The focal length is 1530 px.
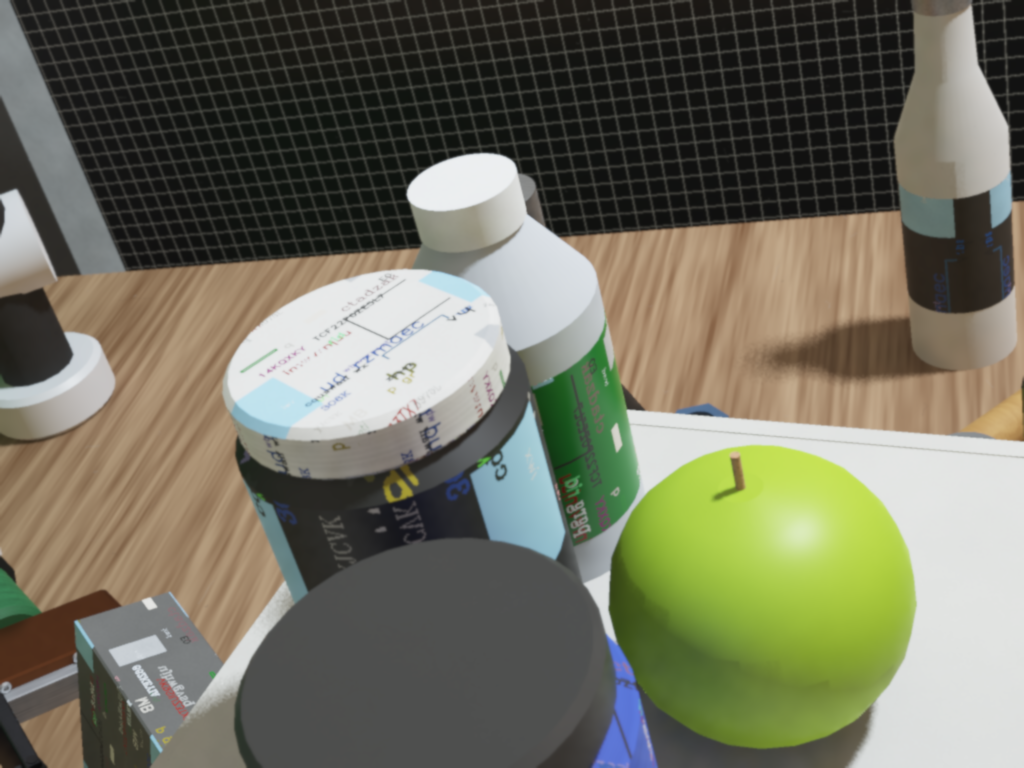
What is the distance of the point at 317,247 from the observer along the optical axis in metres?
1.465

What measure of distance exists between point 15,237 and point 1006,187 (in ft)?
2.004

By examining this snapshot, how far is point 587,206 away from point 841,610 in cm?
104.1

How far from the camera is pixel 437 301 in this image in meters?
0.369

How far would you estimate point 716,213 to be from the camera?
1.345 meters

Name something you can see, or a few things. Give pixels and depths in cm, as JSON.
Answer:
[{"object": "bottle", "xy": [955, 198], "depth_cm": 82.3}]

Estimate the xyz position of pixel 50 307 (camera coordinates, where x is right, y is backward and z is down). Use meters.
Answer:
(-0.315, -1.042, -0.052)

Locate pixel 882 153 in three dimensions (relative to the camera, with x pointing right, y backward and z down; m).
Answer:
(0.309, -1.275, -0.192)

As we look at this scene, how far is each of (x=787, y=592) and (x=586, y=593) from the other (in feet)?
0.249

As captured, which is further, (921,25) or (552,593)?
(921,25)

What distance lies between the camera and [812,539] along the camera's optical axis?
354 millimetres

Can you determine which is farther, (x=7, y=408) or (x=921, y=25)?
(x=7, y=408)

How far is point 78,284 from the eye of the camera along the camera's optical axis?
1.231 metres

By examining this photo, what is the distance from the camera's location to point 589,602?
28.8 cm

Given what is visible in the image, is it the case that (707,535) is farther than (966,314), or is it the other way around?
(966,314)

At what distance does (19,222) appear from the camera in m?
0.990

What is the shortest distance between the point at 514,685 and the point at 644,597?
3.74 inches

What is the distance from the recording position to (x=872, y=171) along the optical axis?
1287 mm
